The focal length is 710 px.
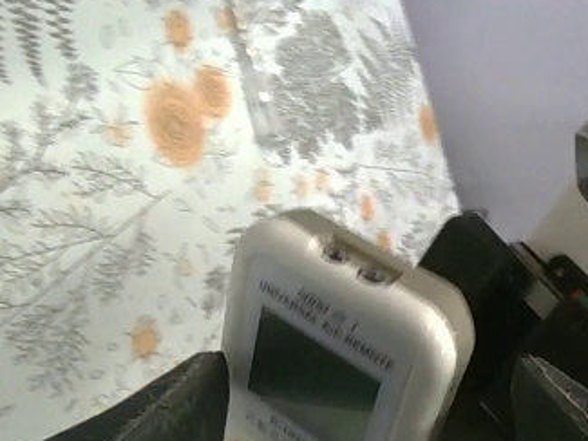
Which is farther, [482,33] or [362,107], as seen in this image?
[482,33]

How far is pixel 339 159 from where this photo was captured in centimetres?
54.4

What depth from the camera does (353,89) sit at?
58.2 centimetres

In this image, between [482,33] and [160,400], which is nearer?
[160,400]

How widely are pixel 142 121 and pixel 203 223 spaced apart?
64 mm

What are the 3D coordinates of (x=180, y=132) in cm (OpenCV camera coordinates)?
(-6.1, -4.7, 40.0)

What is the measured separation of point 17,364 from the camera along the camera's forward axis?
0.295 metres

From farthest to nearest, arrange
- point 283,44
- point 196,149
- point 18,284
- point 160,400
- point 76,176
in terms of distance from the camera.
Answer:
point 283,44 > point 196,149 > point 76,176 > point 18,284 > point 160,400

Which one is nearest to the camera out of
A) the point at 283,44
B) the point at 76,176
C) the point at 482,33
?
the point at 76,176

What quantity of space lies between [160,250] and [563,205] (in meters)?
0.228

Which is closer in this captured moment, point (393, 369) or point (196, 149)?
point (393, 369)

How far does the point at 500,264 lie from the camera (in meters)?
0.194

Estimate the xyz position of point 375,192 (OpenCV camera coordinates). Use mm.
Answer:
(68, -23, 589)

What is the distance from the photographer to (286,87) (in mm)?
498

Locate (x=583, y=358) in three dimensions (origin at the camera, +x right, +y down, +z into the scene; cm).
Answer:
(7.8, 3.7, 18.2)

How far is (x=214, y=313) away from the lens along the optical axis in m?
0.399

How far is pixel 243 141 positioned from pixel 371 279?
0.329m

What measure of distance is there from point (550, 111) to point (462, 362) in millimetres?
653

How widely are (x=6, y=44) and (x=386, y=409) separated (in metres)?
0.258

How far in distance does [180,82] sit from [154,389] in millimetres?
305

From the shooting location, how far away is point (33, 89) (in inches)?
12.78

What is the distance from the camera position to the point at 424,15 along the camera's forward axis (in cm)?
73.3

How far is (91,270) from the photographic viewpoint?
1.096 feet
